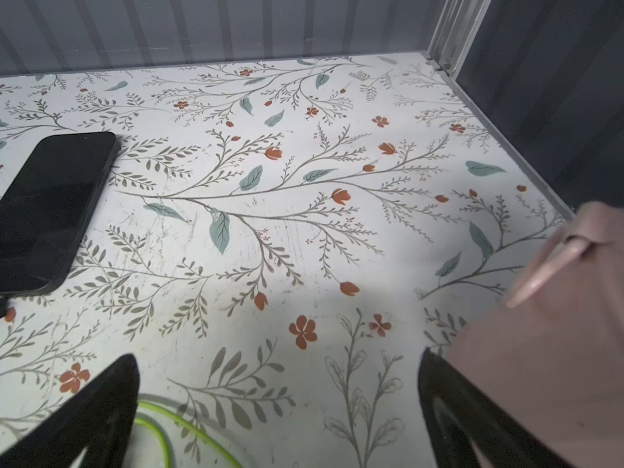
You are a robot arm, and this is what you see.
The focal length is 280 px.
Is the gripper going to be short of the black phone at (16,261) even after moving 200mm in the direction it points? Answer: No
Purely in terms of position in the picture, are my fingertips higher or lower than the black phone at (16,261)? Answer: Lower
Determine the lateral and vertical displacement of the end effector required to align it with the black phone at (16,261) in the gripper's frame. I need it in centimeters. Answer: Left by 17.9cm, down by 2.5cm
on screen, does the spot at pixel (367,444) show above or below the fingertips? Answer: Below
